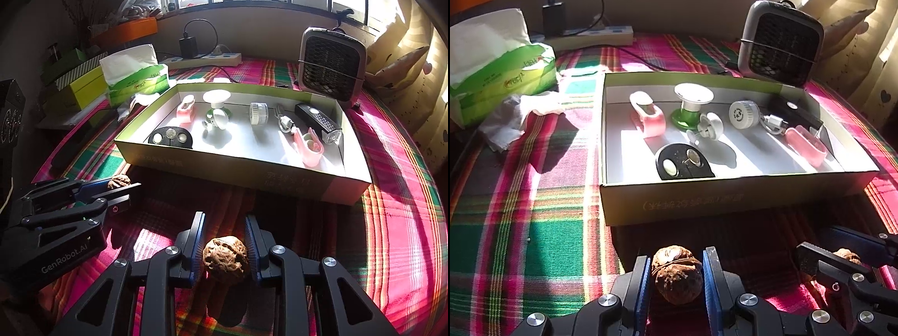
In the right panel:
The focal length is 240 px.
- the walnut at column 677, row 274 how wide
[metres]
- Approximately 0.022 metres.
